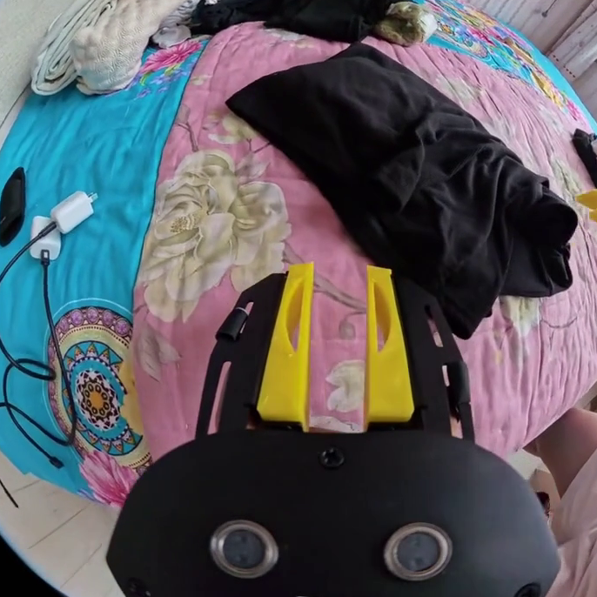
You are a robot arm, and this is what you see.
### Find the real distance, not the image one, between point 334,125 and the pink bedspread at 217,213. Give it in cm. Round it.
Between point 334,125 and the pink bedspread at 217,213, the distance is 15 cm.

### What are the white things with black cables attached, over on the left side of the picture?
White charger plugs

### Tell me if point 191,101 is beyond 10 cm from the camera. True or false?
true

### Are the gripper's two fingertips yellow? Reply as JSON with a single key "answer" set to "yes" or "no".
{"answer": "yes"}

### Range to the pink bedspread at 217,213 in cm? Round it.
In camera coordinates, the pink bedspread at 217,213 has a depth of 23 cm.

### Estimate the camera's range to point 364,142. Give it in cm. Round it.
From where the picture was taken, point 364,142 is about 21 cm away.

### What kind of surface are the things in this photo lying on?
A bed with a floral cover

